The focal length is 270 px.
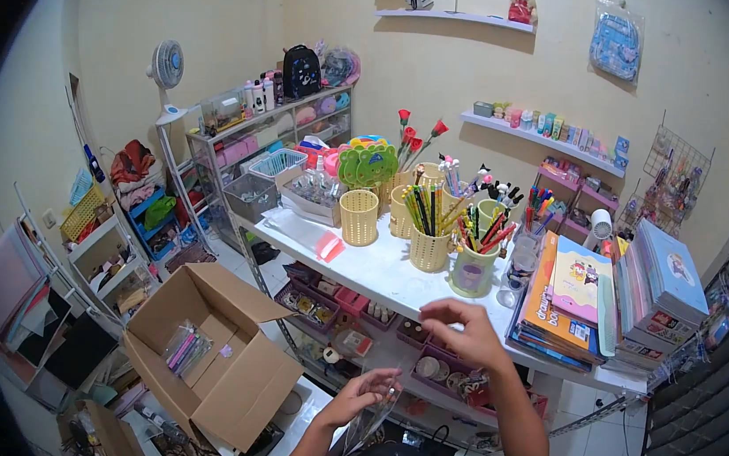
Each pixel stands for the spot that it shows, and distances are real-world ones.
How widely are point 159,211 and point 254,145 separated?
1036 mm

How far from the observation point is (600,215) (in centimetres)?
47.3

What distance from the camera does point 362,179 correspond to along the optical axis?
623 millimetres

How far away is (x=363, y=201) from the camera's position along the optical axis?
24.96 inches

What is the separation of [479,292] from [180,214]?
266.0 centimetres

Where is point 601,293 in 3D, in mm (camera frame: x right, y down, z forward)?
(481, 134, 389)

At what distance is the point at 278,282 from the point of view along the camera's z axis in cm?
185.2

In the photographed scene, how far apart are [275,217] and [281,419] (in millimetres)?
589

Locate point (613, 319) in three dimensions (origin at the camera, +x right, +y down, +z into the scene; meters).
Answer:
(0.477, 0.179, 0.338)

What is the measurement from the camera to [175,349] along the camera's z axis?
0.69 m

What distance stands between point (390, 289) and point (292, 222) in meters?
0.30

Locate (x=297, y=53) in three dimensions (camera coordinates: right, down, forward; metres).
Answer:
(-0.548, -1.363, 1.776)

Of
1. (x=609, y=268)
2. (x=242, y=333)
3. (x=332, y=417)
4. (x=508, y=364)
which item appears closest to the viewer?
(x=508, y=364)

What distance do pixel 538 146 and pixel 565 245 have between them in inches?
52.60

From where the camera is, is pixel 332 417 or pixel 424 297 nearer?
pixel 332 417

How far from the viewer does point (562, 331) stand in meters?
0.36

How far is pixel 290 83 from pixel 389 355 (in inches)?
76.46

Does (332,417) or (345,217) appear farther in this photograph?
(345,217)

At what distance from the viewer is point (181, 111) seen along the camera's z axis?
4.764 ft

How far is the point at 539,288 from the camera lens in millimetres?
442

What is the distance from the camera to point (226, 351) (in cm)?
77.7

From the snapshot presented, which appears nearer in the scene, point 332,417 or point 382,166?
point 332,417

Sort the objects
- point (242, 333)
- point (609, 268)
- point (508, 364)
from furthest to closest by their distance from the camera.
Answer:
point (242, 333) → point (609, 268) → point (508, 364)
